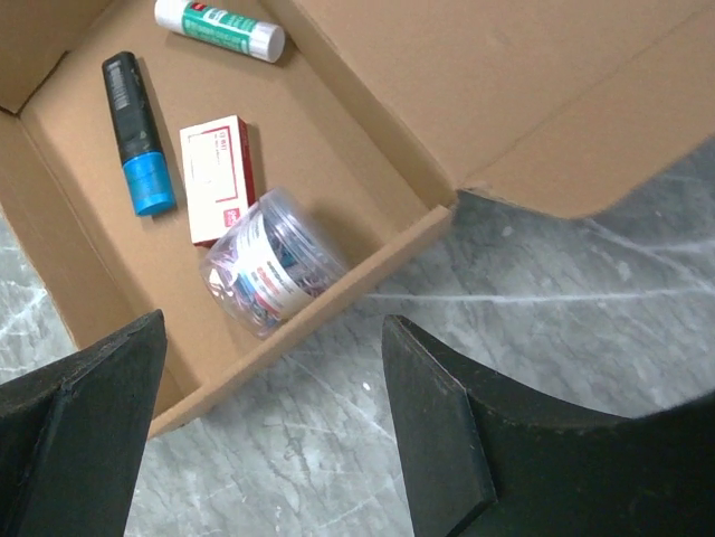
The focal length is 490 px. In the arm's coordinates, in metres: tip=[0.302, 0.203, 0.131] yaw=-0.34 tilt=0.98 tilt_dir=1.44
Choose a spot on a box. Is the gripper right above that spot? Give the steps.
Box: at (216, 148)
Where the gripper would land: (333, 319)
Error right in the picture ≈ -0.071 m
Error up in the picture ≈ 0.097 m
Picture right, in the arm's axes = (cos(yaw), sin(yaw)) = (cos(-0.34), sin(-0.34)) = (0.943, -0.333)
Picture up, in the arm's axes = (-sin(yaw), cos(yaw)) = (0.333, 0.943)
Move = error right × picture right + error up × picture up = -0.071 × (0.943, -0.333) + 0.097 × (0.333, 0.943) = (-0.035, 0.115) m
Goal = tip + move = (0.302, 0.203) + (-0.035, 0.115) = (0.267, 0.318) m
Length of the move = √((-0.035)² + 0.115²) = 0.120 m
Lined up (within 0.02 m)? 0.120 ≥ 0.02, so no
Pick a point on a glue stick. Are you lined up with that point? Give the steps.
Glue stick: at (255, 38)
Where the gripper would land: (333, 319)
Error right in the picture ≈ -0.046 m
Error up in the picture ≈ 0.154 m
Picture right, in the arm's axes = (cos(yaw), sin(yaw)) = (cos(-0.34), sin(-0.34)) = (0.943, -0.333)
Picture up, in the arm's axes = (-sin(yaw), cos(yaw)) = (0.333, 0.943)
Move = error right × picture right + error up × picture up = -0.046 × (0.943, -0.333) + 0.154 × (0.333, 0.943) = (0.008, 0.161) m
Goal = tip + move = (0.302, 0.203) + (0.008, 0.161) = (0.310, 0.364) m
Length of the move = √(0.008² + 0.161²) = 0.161 m
Lined up (within 0.02 m)? 0.161 ≥ 0.02, so no
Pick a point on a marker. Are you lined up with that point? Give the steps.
Marker: at (134, 122)
Where the gripper would land: (333, 319)
Error right in the picture ≈ -0.128 m
Error up in the picture ≈ 0.118 m
Picture right, in the arm's axes = (cos(yaw), sin(yaw)) = (cos(-0.34), sin(-0.34)) = (0.943, -0.333)
Picture up, in the arm's axes = (-sin(yaw), cos(yaw)) = (0.333, 0.943)
Move = error right × picture right + error up × picture up = -0.128 × (0.943, -0.333) + 0.118 × (0.333, 0.943) = (-0.081, 0.154) m
Goal = tip + move = (0.302, 0.203) + (-0.081, 0.154) = (0.221, 0.357) m
Length of the move = √((-0.081)² + 0.154²) = 0.174 m
Lined up (within 0.02 m)? 0.174 ≥ 0.02, so no
